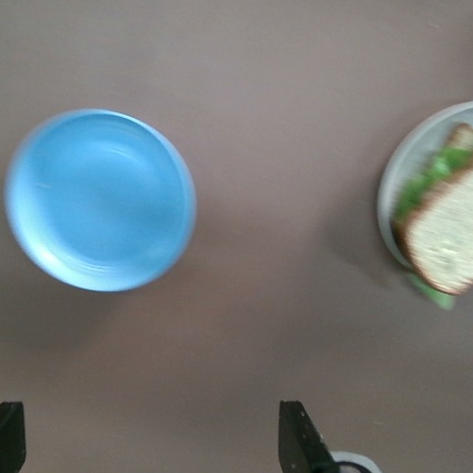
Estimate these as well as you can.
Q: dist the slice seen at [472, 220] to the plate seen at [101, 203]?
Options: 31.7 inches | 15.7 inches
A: 15.7 inches
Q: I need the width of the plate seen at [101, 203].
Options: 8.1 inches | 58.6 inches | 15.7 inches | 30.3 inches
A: 8.1 inches
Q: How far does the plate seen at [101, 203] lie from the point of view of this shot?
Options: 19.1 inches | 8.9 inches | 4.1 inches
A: 19.1 inches
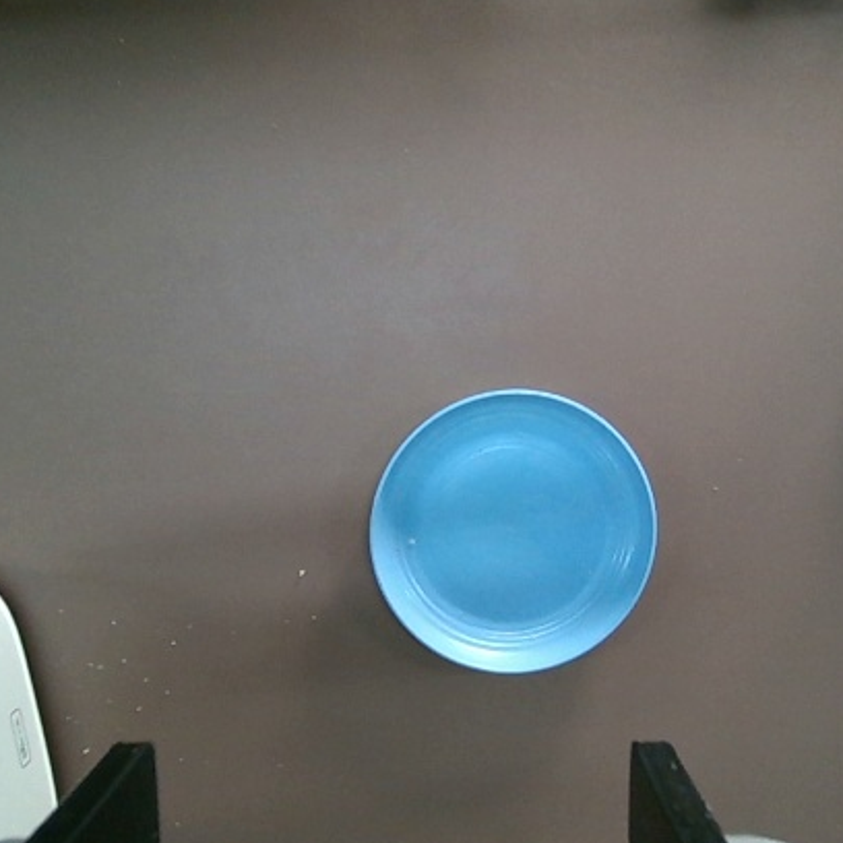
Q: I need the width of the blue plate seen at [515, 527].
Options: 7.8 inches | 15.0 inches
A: 7.8 inches
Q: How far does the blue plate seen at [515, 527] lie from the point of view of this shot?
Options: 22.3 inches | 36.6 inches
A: 22.3 inches
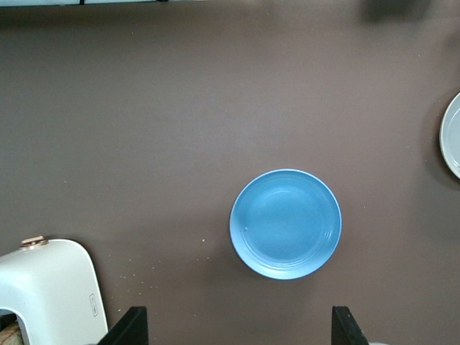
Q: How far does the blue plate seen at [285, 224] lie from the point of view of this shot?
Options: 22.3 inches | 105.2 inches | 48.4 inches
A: 22.3 inches
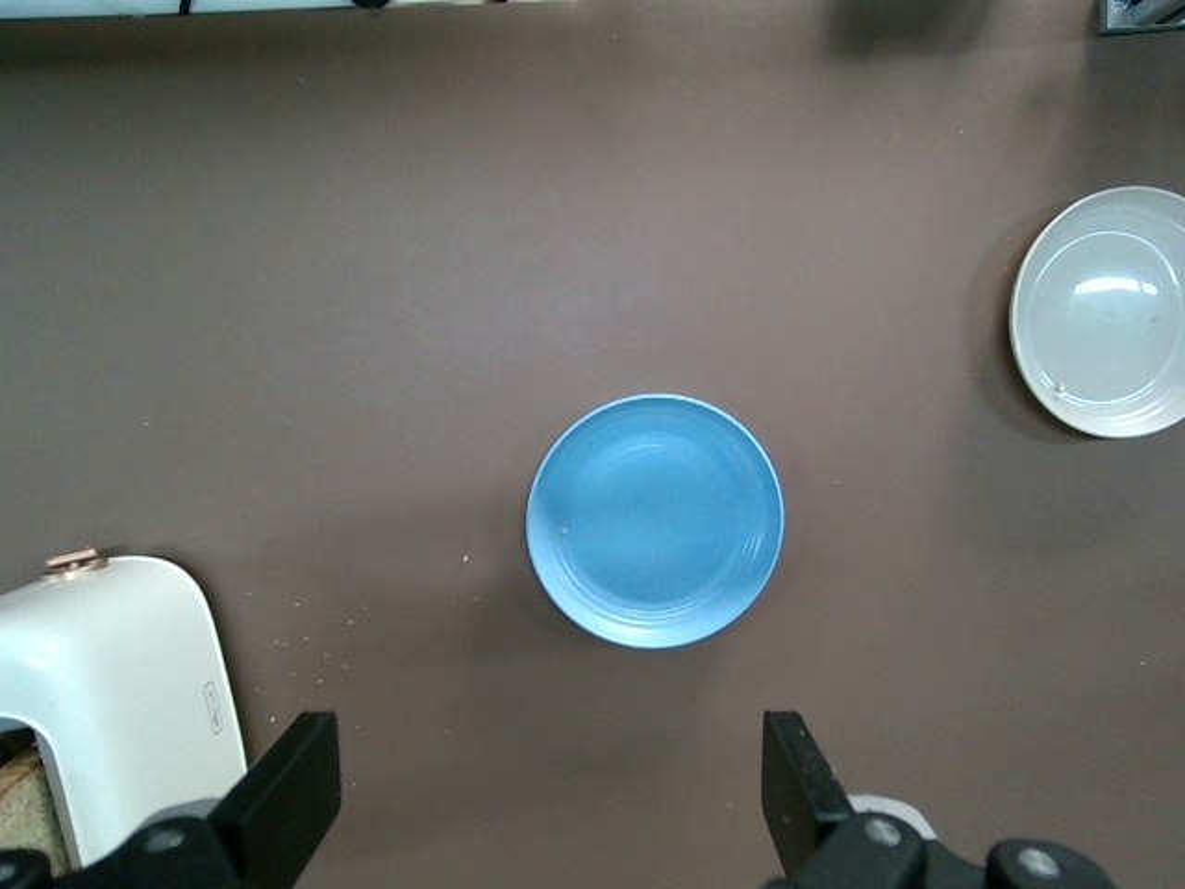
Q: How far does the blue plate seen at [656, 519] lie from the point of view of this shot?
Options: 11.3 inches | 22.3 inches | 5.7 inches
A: 22.3 inches
